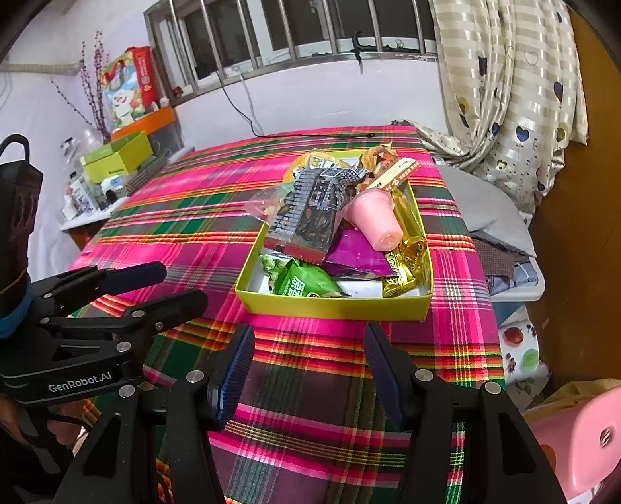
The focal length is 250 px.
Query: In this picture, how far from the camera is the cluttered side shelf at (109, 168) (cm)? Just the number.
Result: 58.6
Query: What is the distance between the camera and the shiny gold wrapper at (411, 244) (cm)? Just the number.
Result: 17.1
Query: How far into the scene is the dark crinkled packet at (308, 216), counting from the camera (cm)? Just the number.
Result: 18.3
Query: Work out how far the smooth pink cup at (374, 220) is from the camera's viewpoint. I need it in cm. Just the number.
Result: 18.8
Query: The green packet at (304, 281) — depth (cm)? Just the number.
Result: 17.3
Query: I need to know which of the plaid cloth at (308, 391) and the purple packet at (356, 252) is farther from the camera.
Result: purple packet
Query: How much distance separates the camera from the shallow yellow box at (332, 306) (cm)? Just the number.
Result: 17.5
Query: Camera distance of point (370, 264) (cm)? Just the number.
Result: 18.6
